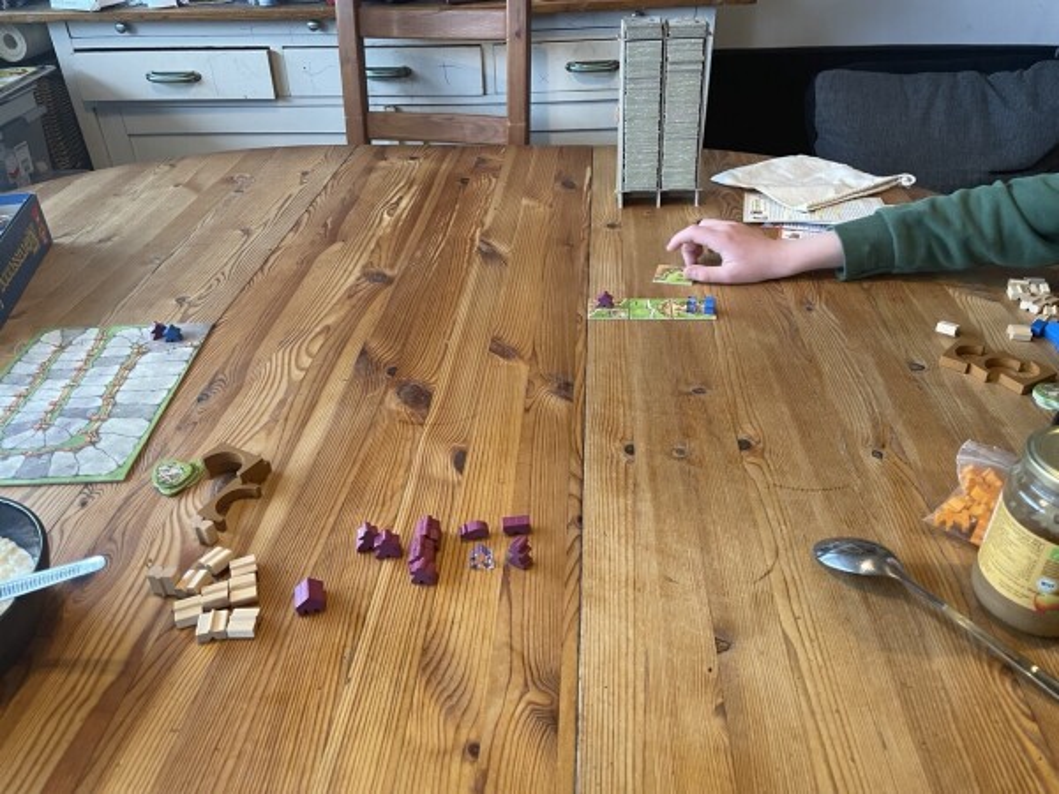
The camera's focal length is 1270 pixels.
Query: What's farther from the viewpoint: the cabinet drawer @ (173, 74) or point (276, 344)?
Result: the cabinet drawer @ (173, 74)
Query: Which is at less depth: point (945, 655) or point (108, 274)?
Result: point (945, 655)
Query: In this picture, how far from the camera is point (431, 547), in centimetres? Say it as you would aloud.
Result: one hundred eight centimetres
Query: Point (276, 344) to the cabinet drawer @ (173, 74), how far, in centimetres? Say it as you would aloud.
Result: one hundred thirty-five centimetres
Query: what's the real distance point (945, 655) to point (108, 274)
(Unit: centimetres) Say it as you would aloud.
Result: one hundred one centimetres
